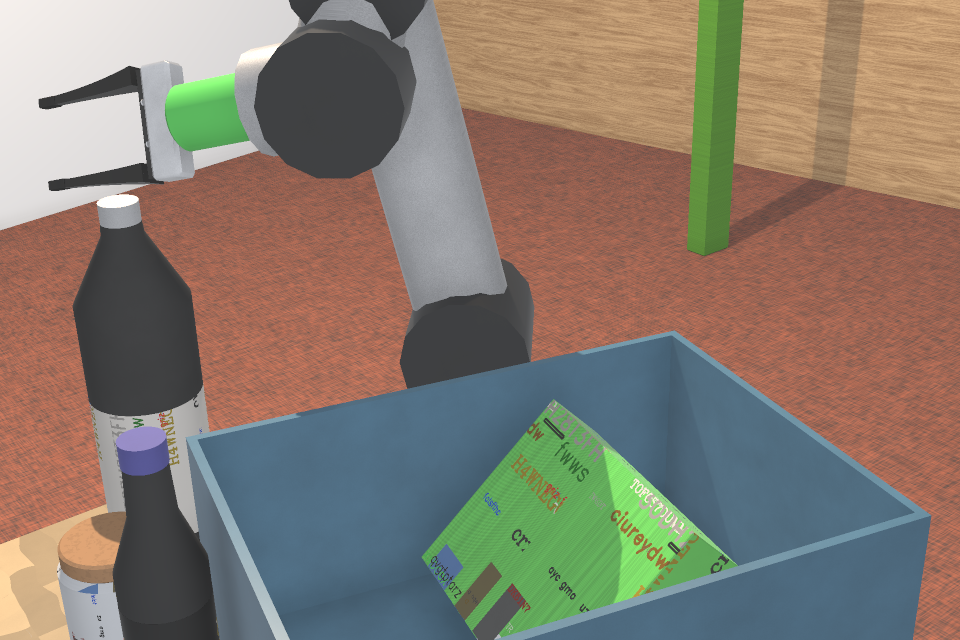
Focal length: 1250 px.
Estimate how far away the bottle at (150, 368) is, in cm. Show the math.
True size ≈ 8.5 cm
Endpoints: (85, 377), (199, 362)
Size in pixels = √((199 - 85)² + (377 - 362)²) = 115 px
Depth = focal length × true size / size in pixels = 1250 × 8.5 / 115 = 92.4 cm
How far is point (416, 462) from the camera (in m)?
0.962
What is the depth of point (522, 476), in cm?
93.6
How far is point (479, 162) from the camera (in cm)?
417.7
